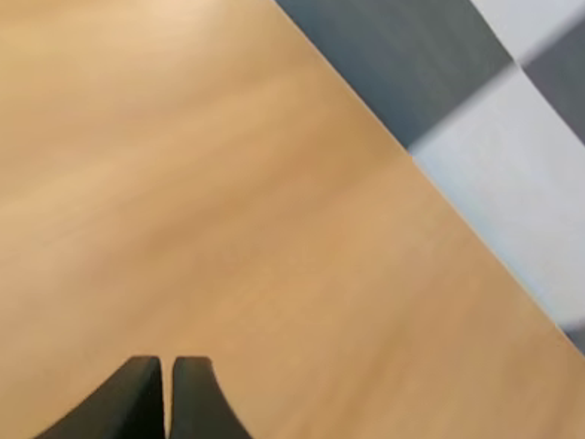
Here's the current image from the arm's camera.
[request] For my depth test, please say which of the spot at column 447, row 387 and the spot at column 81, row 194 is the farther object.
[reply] spot at column 447, row 387
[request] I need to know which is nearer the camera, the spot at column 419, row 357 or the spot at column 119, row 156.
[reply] spot at column 119, row 156
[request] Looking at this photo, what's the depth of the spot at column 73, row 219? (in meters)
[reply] 0.249
